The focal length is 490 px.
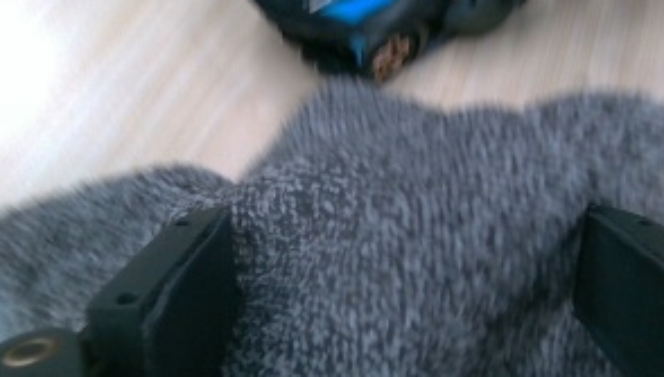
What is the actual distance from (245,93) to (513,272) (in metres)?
0.120

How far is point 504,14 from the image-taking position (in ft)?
0.555

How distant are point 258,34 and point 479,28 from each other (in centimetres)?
8.2

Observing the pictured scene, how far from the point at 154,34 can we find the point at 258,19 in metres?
0.040

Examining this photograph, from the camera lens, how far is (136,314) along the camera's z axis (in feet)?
0.209

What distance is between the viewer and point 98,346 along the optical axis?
0.215ft

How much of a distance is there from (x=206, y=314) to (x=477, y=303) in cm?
4.7

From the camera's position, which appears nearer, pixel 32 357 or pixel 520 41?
pixel 32 357

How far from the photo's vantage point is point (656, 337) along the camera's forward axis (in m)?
0.071

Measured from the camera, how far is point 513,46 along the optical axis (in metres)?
0.181

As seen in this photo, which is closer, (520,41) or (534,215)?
(534,215)

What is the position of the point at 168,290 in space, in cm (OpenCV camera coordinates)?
(-2.3, 1.4, 7.0)

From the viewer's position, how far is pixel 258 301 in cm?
9.3

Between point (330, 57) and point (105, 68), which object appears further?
point (105, 68)

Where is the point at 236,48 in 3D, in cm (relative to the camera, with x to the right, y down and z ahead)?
(-3.5, -5.2, 18.6)

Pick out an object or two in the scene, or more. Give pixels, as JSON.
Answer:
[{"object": "grey knitted cloth", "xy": [409, 274]}]

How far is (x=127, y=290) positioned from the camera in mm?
68

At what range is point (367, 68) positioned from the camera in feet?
0.524
